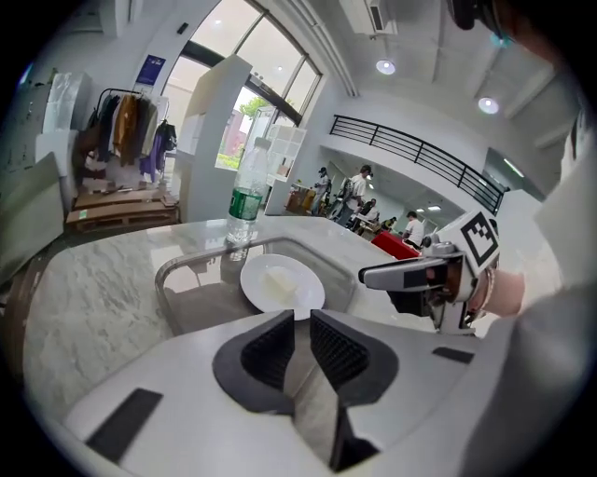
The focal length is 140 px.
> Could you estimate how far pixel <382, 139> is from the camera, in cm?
Pixel <382, 139> appears at a camera distance of 355.2 cm.
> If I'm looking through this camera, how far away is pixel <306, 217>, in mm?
The camera sees pixel <306, 217> at a depth of 771 mm.
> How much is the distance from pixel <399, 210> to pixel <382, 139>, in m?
A straight line from pixel <399, 210> to pixel <382, 139> would be 3.265 m long.
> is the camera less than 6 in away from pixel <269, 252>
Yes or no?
No.
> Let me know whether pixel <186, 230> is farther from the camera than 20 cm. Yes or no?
Yes.
